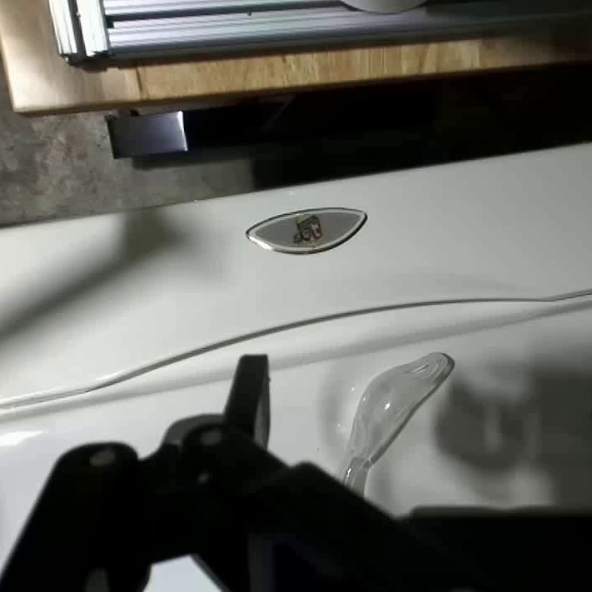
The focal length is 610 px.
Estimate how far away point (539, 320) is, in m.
0.494
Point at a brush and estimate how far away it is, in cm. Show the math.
Location: (396, 405)
Opposite edges: (362, 394), (404, 425)
Span in pixels = √((404 - 362)² + (425 - 394)²) = 52 px
True span ≈ 4.0 cm
Depth = focal length · true span / span in pixels = 610 · 4.0 / 52 = 46.9 cm
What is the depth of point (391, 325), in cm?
47.2
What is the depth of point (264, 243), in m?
0.475
